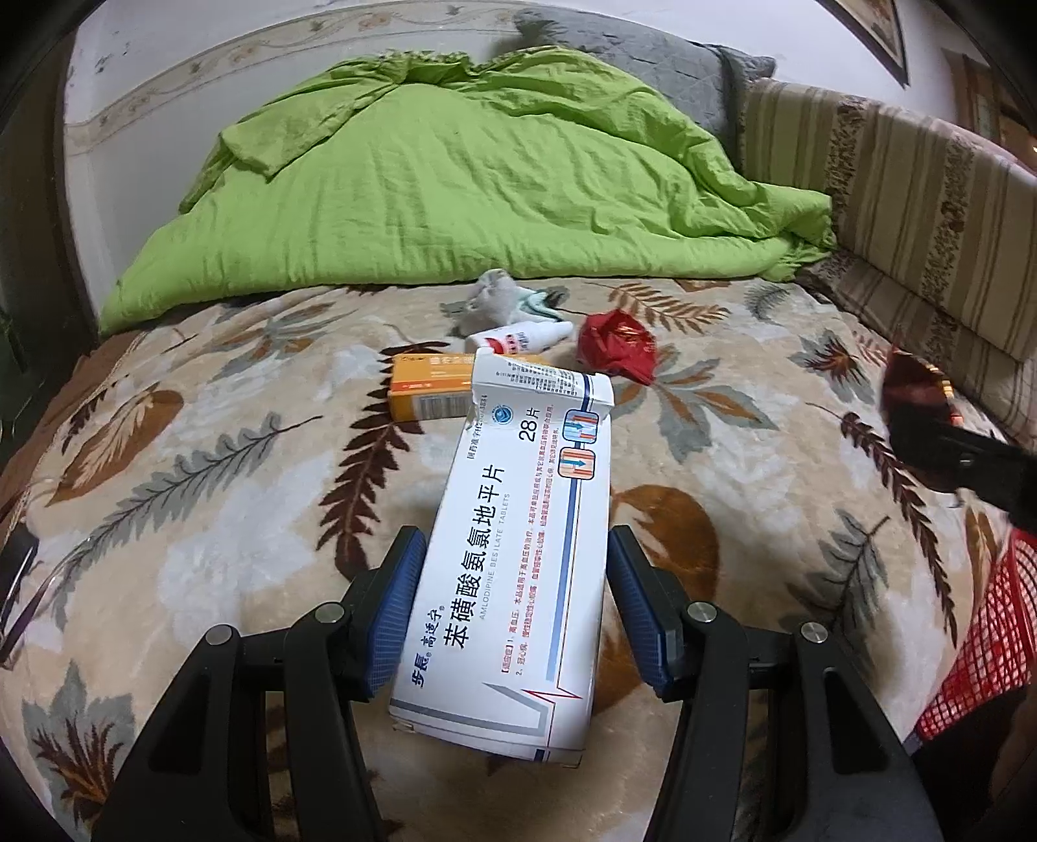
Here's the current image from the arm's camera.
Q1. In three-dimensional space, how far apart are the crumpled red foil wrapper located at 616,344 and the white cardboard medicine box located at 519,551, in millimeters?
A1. 217

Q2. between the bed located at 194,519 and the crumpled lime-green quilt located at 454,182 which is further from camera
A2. crumpled lime-green quilt

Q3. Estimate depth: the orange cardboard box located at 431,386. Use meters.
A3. 0.242

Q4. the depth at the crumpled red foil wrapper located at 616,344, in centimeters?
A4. 28.6

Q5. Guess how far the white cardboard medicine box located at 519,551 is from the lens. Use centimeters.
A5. 10.8

